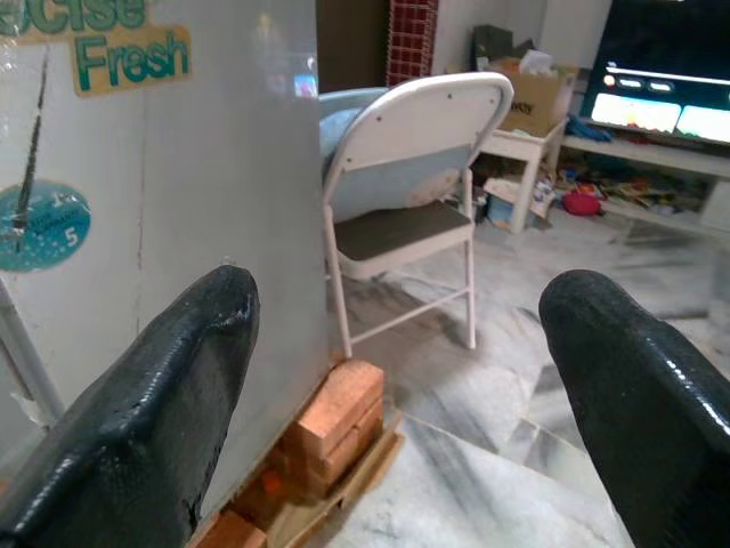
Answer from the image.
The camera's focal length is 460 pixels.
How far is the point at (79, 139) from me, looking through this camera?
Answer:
About 14.2 in.
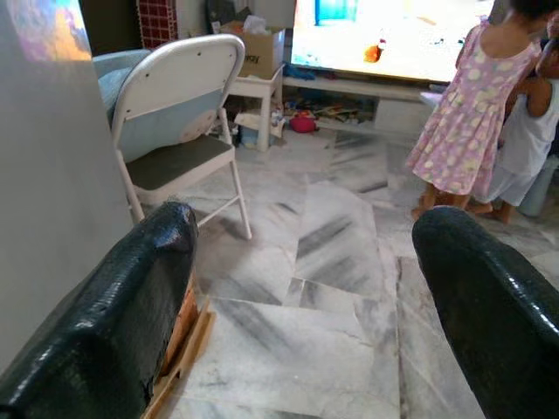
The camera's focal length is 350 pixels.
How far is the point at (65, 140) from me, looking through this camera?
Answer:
About 21.7 in.
